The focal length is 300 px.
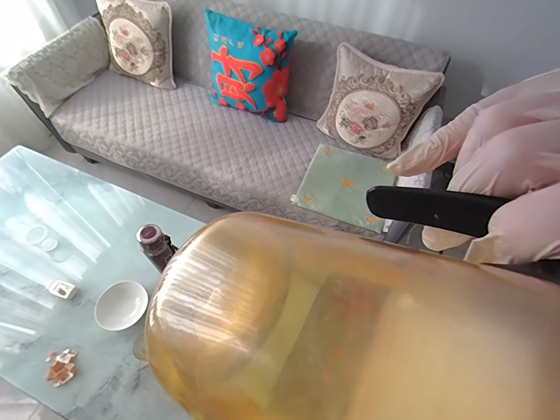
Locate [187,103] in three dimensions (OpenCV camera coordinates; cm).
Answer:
(-52.7, -60.9, 171.3)

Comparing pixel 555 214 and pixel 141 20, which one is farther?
pixel 141 20

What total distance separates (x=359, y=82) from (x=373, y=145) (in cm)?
29.9

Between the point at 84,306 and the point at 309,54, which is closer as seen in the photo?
the point at 84,306

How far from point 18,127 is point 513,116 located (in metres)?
2.33

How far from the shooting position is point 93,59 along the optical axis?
5.888 ft

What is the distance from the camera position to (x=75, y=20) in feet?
5.90

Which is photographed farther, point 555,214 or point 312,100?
point 312,100

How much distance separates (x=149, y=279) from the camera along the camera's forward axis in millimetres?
1099

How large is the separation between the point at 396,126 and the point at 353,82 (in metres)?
0.28

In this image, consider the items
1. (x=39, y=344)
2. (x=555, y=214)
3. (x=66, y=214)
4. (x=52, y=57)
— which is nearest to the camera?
(x=555, y=214)

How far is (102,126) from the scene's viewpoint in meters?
1.57

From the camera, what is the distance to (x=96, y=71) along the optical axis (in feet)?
6.03

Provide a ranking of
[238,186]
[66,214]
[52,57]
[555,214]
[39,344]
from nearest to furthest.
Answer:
[555,214], [39,344], [238,186], [52,57], [66,214]

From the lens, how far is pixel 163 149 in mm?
1492

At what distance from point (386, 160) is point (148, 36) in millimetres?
1391

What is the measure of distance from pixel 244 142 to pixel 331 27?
0.68m

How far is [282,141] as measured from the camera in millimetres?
1570

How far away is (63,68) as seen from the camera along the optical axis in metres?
1.65

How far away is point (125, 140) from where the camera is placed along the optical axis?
1531 mm

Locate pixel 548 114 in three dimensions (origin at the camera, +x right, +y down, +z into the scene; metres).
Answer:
(0.090, -0.032, 0.100)

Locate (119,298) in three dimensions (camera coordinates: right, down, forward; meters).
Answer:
(-0.516, 0.283, 0.961)

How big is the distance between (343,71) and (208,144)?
29.15 inches
